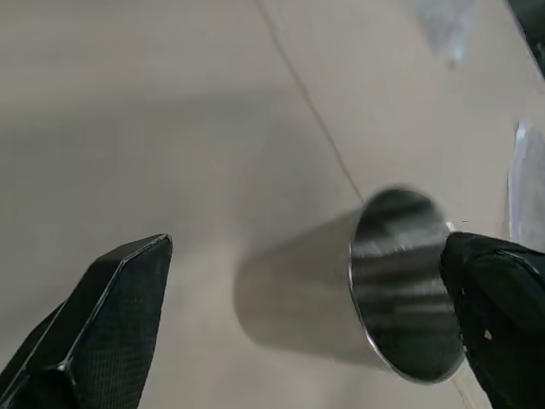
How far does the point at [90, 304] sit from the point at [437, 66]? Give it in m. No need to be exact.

0.39 metres

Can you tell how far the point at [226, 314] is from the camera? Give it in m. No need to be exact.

0.17 metres

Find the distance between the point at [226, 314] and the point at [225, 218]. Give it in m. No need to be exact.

0.05 metres

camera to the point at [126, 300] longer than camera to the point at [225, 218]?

No

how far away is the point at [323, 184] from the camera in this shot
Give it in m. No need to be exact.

0.24 metres

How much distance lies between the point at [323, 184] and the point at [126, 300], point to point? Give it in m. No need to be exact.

0.18 metres

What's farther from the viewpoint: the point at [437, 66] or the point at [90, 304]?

The point at [437, 66]

